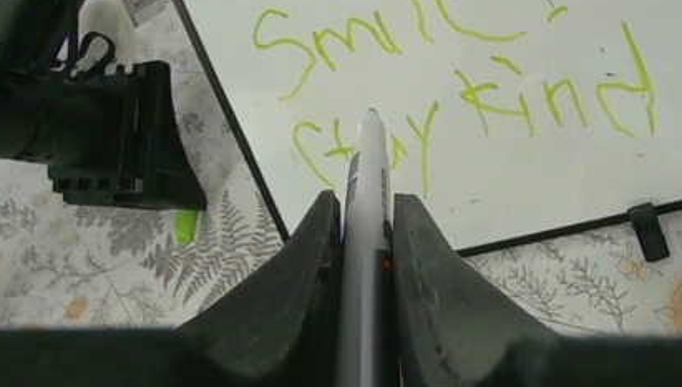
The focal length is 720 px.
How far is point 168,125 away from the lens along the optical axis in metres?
0.517

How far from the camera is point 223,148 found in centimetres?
59.0

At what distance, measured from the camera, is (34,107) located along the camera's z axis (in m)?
0.433

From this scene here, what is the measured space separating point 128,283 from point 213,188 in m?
0.097

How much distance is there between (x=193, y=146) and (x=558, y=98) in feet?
1.127

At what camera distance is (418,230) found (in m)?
0.119

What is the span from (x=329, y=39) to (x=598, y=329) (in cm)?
21.2

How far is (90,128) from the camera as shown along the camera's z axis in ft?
1.533

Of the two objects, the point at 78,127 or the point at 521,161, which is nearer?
the point at 521,161

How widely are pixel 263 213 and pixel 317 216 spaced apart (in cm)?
41.5

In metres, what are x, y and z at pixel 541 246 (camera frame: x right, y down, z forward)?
(0.118, 0.031, 0.422)

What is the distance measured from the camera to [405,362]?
9.2 centimetres

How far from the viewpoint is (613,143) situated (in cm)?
36.2

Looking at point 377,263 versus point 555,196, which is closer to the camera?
point 377,263

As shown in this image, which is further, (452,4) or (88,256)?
(88,256)

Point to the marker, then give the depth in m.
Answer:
(362, 263), 0.119 m

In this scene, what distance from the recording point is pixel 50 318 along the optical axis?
1.957 feet

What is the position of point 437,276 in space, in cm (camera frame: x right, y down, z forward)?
(1.3, 1.1, 9.8)
